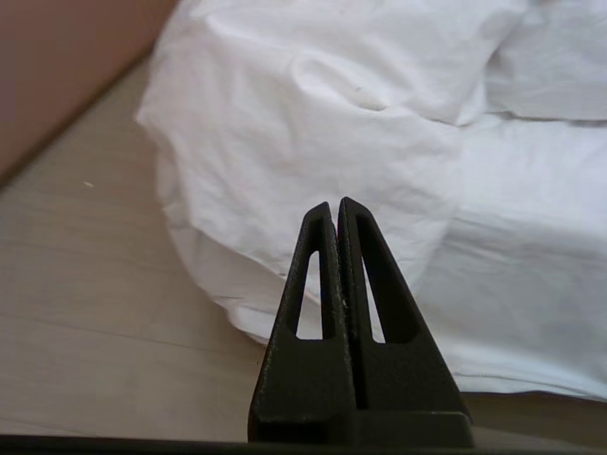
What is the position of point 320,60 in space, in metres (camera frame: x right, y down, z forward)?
(0.016, -0.149, 0.372)

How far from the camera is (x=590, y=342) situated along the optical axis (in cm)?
50.7

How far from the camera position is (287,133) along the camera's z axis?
0.363 m

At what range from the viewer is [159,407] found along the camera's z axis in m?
0.771

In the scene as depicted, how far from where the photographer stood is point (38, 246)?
1010 millimetres

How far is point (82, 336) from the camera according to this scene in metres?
0.855

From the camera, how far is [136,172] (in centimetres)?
124.4

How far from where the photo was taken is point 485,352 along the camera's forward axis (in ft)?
1.773

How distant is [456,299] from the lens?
0.497 m

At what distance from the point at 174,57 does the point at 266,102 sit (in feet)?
0.443

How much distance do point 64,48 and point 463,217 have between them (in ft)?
4.617

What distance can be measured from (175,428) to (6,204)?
0.794 meters

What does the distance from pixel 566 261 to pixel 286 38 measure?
0.371 metres

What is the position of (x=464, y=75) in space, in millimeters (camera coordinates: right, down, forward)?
(164, -155, 424)

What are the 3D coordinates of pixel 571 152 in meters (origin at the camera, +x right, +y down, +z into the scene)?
(0.303, -0.085, 0.469)

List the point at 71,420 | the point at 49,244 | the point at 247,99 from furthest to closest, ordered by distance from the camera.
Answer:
the point at 49,244 → the point at 71,420 → the point at 247,99

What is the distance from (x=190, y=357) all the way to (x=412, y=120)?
68.1cm

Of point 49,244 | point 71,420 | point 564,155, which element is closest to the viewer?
point 564,155

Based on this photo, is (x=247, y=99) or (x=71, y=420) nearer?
(x=247, y=99)

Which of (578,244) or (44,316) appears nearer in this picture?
(578,244)

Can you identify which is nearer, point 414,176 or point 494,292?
point 414,176

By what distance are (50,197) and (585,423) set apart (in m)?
1.381

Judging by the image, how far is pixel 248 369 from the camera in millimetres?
840
